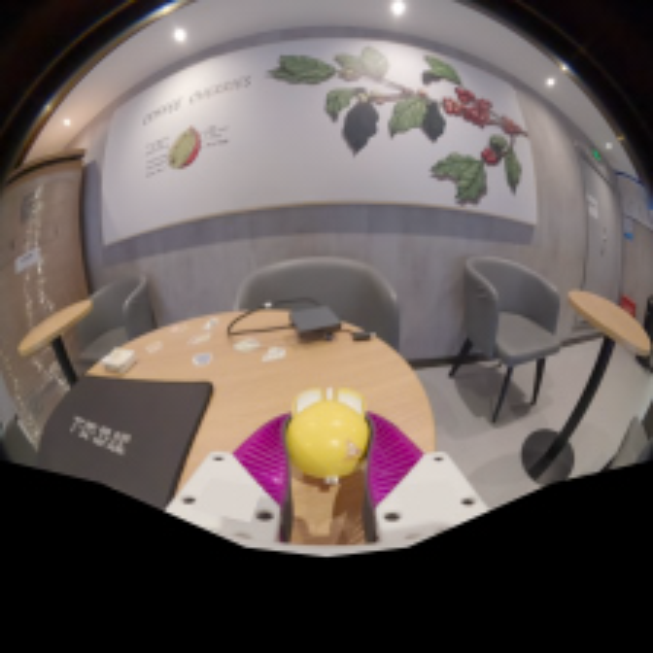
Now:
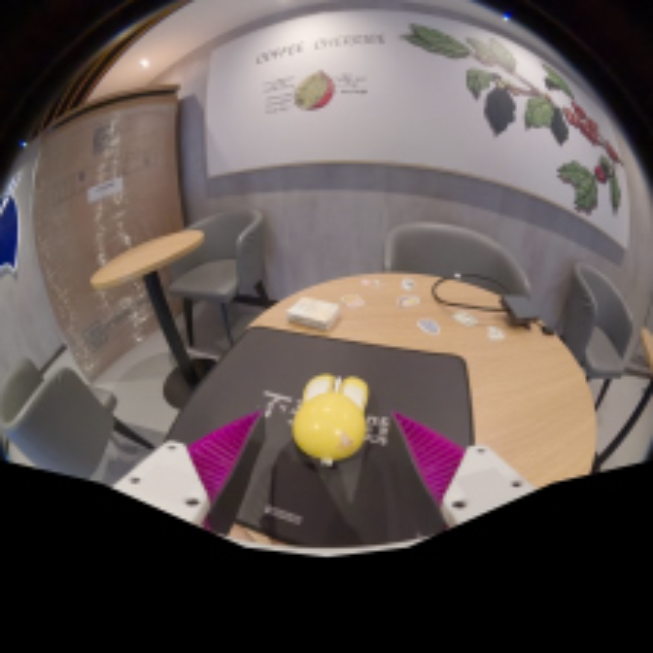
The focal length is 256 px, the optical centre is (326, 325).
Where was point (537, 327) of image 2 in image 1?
[347, 336]
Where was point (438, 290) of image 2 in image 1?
[238, 323]
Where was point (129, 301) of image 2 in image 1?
[53, 372]
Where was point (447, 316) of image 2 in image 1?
[228, 346]
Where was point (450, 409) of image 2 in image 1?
[173, 428]
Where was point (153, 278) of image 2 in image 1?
[59, 346]
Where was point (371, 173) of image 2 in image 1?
[236, 222]
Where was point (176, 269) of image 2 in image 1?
[83, 339]
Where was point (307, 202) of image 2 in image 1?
[184, 261]
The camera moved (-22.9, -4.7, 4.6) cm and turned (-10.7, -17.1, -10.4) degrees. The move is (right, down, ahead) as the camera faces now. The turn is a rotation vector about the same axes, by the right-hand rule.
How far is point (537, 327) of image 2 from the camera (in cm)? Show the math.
In image 1: (347, 336)
Lens distortion: too large to triangulate
Depth ≈ 34.7 cm
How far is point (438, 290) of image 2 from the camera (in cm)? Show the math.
In image 1: (238, 323)
Lens distortion: too large to triangulate
Depth ≈ 45.6 cm
